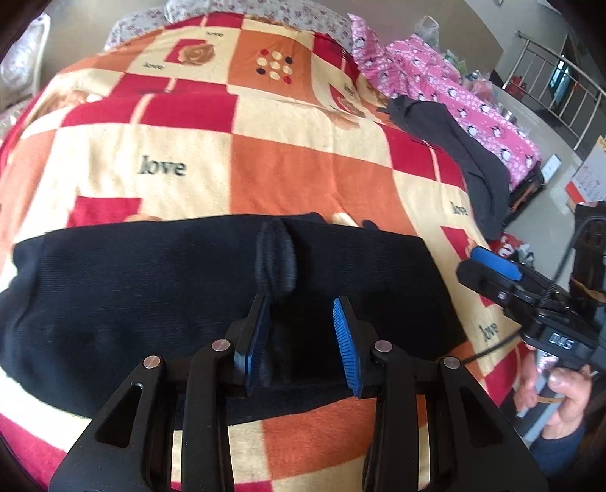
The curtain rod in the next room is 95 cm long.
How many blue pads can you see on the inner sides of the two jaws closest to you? Two blue pads.
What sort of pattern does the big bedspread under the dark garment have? It has a patchwork of red, orange and cream blocks with small printed words and motifs.
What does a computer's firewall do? A firewall monitors network traffic and blocks connections that its rules don't allow.
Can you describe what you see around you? A dark garment lies folded on a bed with a colourful patchwork cover, right in front of my gripper. On the right, a hand holds another gripper device, and behind it there is a pink patterned fabric and a dark grey cloth. A metal railing stands in the background.
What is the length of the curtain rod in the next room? The curtain rod in the next room is 95 cm long.
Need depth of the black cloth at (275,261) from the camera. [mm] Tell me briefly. The estimated depth of the black cloth at (275,261) from the camera is 146 mm.
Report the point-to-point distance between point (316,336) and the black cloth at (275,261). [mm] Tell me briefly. The actual distance between point (316,336) and the black cloth at (275,261) is close to 53 mm.
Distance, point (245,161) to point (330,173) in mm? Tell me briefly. The actual distance between point (245,161) and point (330,173) is close to 111 mm.
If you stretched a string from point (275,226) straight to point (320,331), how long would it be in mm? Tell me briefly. The 3D distance between point (275,226) and point (320,331) comes to 73 mm.
